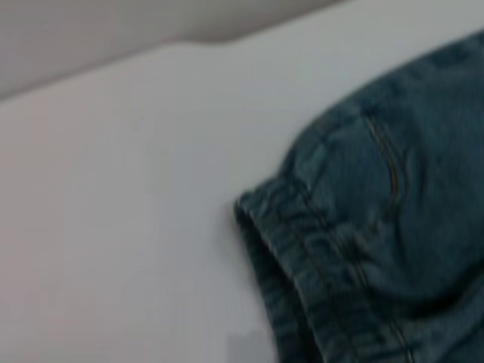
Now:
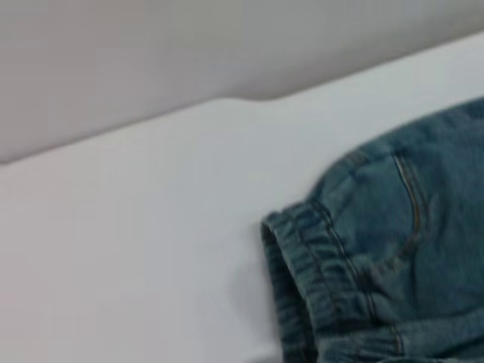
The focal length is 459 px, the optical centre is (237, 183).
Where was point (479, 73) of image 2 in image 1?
[439, 23]
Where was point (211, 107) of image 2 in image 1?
[165, 66]
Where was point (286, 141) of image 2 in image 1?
[243, 99]
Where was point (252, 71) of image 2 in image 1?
[208, 27]
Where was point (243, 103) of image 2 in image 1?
[198, 61]
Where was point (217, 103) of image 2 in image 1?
[171, 62]
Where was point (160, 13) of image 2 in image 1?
out of view
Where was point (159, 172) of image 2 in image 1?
[112, 137]
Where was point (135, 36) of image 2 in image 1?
out of view
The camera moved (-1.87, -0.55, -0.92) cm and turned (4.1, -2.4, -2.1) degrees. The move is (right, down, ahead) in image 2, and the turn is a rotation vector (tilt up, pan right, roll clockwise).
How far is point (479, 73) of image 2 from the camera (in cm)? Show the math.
Same point in image 1: (439, 23)
Lens distortion: small
With the camera's turn undone = (439, 23) rotated by (-4.1, 2.4, 2.1) degrees = (463, 64)
Parallax in x = 463 - 479 = -16 px
Pixels from centre = 463 - 237 = 226 px
Depth = (focal length * move right - pixels from centre * move ahead) / parallax = (459 * (-1.87) - 226 * (-0.92)) / (-16) = (-858.33 - (-207.92)) / (-16) = -650.41 / (-16) = 40.7 cm
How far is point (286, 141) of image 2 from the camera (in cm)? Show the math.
Same point in image 1: (243, 99)
Lens distortion: small
With the camera's turn undone = (243, 99) rotated by (-4.1, 2.4, 2.1) degrees = (265, 133)
Parallax in x = 265 - 286 = -21 px
Pixels from centre = 265 - 237 = 28 px
Depth = (focal length * move right - pixels from centre * move ahead) / parallax = (459 * (-1.87) - 28 * (-0.92)) / (-21) = (-858.33 - (-25.76)) / (-21) = -832.57 / (-21) = 39.6 cm
